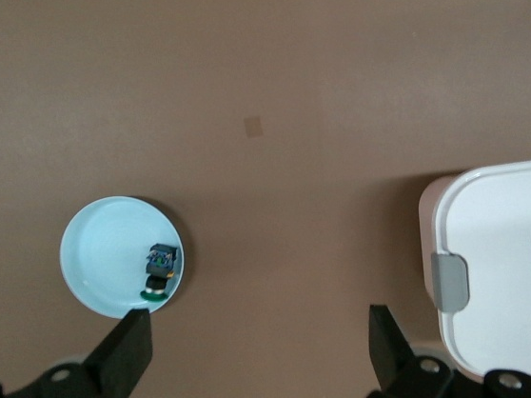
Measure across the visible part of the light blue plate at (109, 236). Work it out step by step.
True span ≈ 18.0 cm
Edges: (61, 267), (181, 244)
Span in pixels = √((181 − 61)² + (267 − 244)²) = 122 px
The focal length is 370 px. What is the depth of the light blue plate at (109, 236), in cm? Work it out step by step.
Distance from the camera = focal length × true span ÷ span in pixels = 370 × 18.0 ÷ 122 = 54.6 cm
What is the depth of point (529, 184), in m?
0.381
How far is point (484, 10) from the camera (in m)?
0.513
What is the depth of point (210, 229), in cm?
55.3
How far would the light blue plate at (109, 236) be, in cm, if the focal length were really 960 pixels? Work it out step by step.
Distance from the camera = focal length × true span ÷ span in pixels = 960 × 18.0 ÷ 122 = 141.6 cm
